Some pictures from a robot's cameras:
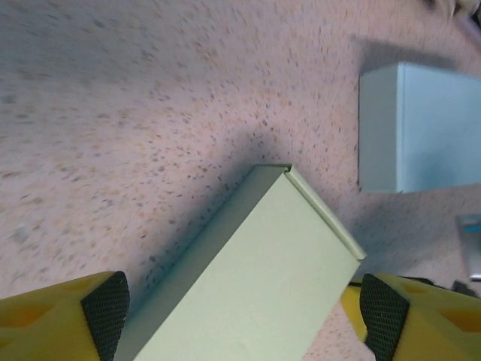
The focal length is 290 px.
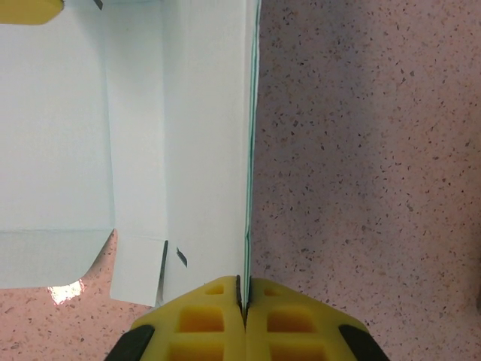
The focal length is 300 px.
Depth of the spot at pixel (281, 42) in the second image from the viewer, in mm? 216 millimetres
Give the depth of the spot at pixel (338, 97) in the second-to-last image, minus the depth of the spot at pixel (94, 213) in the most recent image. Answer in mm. 48 millimetres
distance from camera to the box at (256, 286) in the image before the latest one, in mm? 178 millimetres
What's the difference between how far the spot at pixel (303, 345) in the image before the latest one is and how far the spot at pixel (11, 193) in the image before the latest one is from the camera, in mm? 47 millimetres
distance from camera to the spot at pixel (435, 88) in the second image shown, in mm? 238 millimetres
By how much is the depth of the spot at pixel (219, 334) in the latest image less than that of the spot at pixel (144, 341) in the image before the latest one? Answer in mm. 94 millimetres
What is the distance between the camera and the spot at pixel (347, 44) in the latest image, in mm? 224 millimetres
